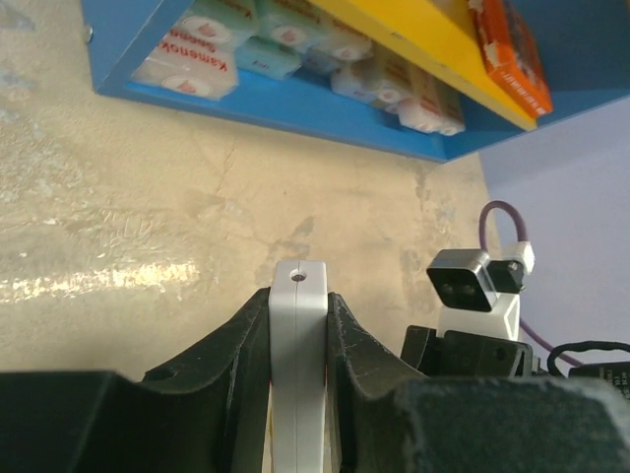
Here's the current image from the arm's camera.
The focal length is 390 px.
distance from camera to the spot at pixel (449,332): 27.4 cm
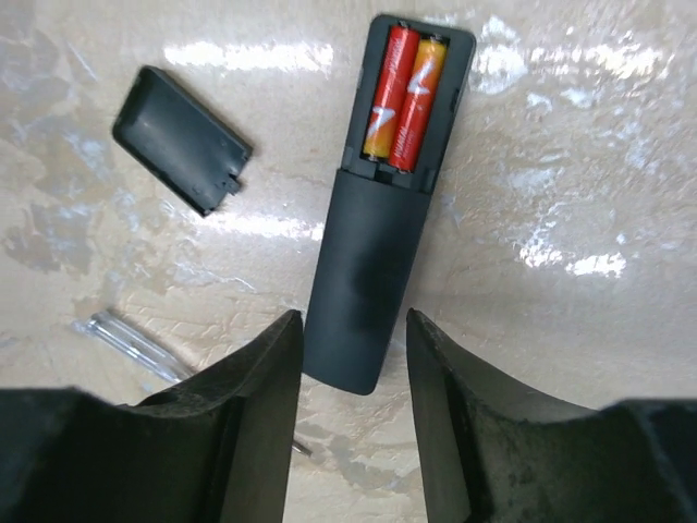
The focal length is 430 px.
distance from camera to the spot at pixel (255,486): 8.6 cm
